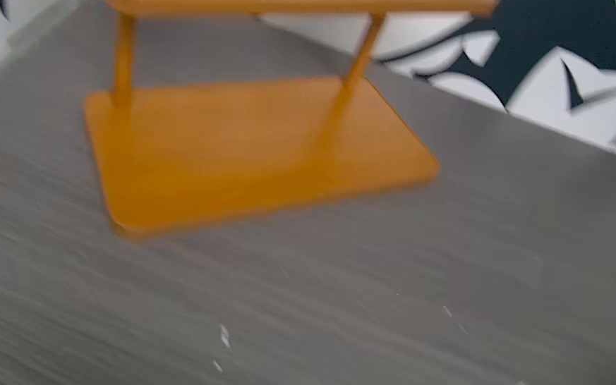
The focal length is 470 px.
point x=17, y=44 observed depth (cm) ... 40.1
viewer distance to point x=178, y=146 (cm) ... 36.9
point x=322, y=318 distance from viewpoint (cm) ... 32.0
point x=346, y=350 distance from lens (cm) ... 31.1
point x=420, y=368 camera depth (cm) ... 32.4
